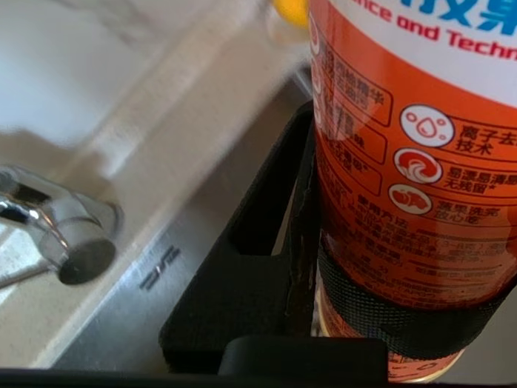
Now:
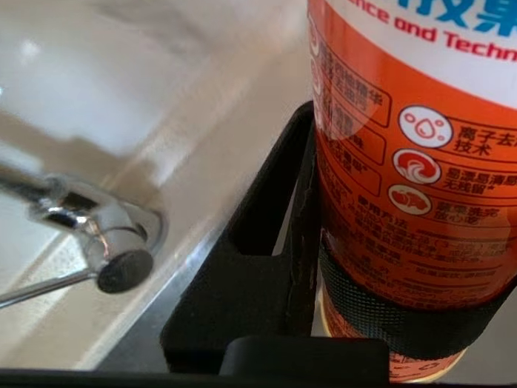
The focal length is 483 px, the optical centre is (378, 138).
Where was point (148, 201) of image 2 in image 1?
[100, 193]
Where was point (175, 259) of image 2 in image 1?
[133, 249]
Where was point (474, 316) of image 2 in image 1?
on the gripper
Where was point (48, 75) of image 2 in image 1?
out of view
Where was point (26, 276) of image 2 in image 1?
out of view
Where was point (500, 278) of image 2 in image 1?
on the gripper
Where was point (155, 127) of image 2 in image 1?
[104, 118]
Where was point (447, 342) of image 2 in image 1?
on the gripper
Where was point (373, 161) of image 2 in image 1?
on the gripper
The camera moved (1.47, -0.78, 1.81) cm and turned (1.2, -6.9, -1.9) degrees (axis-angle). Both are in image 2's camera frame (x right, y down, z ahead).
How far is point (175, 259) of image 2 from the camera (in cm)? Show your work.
In image 1: (133, 249)
Lens distortion: small
Without the rotation = (133, 249) rotated by (-1.2, 6.9, 1.9) degrees = (198, 247)
Parallax in x = 198 - 175 = 23 px
Pixels from centre = 198 - 378 = -180 px
Depth = (focal length * move right - pixels from centre * move ahead) / parallax = (483 * 1.47 - (-180) * 1.81) / 23 = (710.01 - (-325.8)) / 23 = 1035.81 / 23 = 45.0 cm
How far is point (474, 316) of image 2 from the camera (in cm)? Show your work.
In image 1: it moves with the camera, so can't triangulate
Depth ≈ 10.9 cm
